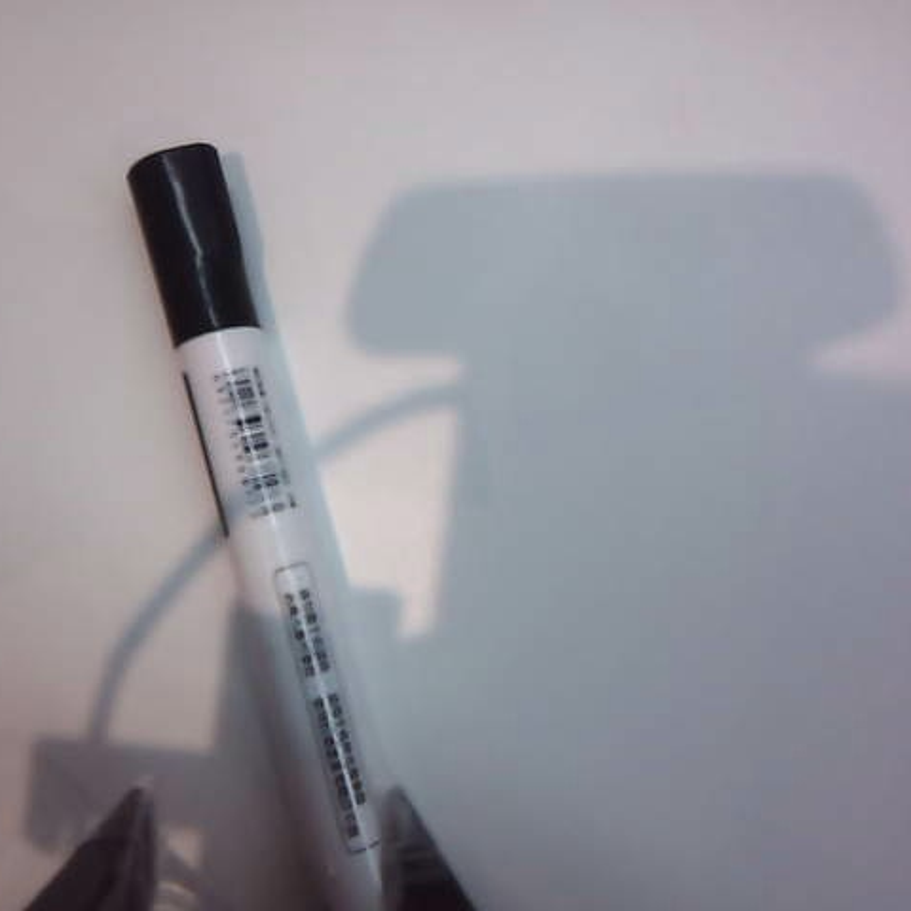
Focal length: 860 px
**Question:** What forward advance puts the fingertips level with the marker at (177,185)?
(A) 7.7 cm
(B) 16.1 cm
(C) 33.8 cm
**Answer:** (A) 7.7 cm

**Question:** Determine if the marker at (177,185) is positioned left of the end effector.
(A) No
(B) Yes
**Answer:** (B) Yes

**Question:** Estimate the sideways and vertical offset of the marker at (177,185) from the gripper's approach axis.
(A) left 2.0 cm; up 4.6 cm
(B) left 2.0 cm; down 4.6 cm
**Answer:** (A) left 2.0 cm; up 4.6 cm

